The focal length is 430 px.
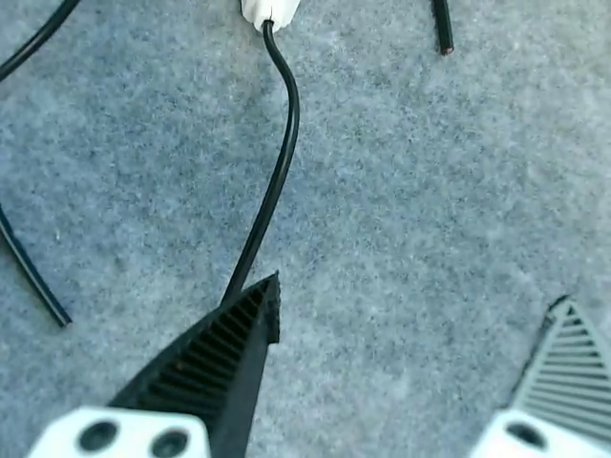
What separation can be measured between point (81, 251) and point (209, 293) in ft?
0.228

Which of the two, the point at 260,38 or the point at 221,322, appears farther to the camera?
the point at 260,38

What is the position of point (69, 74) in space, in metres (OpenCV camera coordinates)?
(-0.124, -0.082, 0.239)

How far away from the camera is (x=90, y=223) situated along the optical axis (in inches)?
8.78

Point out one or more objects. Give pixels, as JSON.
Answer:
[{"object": "black cord", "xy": [283, 162]}]

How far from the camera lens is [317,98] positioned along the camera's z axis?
0.784 ft

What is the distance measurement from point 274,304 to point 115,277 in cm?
12.0

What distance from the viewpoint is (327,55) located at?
24.4 cm

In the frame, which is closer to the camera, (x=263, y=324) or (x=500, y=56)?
(x=263, y=324)

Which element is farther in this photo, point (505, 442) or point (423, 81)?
point (423, 81)

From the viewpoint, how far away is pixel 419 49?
0.795 ft

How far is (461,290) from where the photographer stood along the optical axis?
0.219 m

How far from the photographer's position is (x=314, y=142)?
0.234 meters

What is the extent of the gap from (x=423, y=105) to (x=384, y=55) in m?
0.036

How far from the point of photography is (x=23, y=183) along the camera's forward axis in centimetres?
23.0

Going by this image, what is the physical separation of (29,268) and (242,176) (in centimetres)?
11.5

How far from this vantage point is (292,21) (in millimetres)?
247

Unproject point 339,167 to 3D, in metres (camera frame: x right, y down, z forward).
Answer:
(0.024, -0.030, 0.232)
